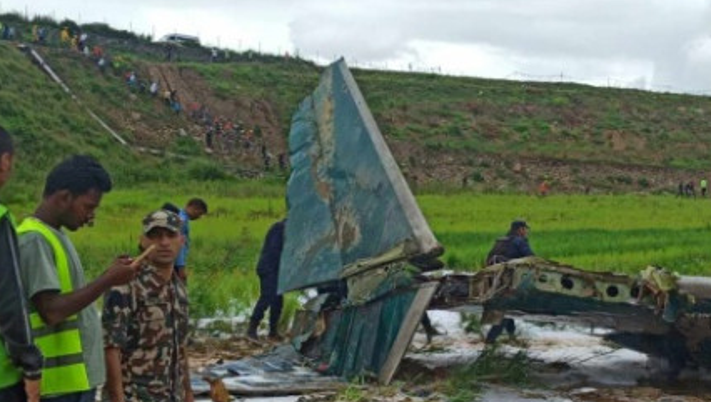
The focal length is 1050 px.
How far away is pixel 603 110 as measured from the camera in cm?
5689

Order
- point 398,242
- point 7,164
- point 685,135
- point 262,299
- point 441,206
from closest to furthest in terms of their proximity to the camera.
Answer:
point 7,164, point 398,242, point 262,299, point 441,206, point 685,135

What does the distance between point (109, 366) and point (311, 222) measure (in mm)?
5882

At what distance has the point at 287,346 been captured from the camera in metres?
9.26

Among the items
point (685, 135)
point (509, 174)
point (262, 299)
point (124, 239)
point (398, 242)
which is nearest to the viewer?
point (398, 242)

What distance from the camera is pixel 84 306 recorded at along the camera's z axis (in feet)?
10.9

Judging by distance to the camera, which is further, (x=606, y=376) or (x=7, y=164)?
(x=606, y=376)

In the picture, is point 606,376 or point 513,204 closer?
point 606,376

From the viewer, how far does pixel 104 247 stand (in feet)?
51.2

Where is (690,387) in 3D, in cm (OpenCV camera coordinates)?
(276, 154, 839)

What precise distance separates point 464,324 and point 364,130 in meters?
2.92

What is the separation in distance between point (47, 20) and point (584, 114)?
28850mm

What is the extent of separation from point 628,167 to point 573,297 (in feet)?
136

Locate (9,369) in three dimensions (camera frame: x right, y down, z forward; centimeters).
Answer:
(-101, 50, 322)

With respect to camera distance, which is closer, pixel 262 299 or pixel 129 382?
pixel 129 382

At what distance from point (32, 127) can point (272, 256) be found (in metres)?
29.2

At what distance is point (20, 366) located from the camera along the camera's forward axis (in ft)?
10.6

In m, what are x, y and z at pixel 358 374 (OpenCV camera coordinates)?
(0.02, 1.33, 8.07)

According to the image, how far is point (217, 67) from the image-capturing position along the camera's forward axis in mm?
54523

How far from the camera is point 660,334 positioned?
8526 millimetres

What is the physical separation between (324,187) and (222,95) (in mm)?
41453

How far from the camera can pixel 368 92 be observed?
5487 centimetres

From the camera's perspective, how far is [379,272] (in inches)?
328
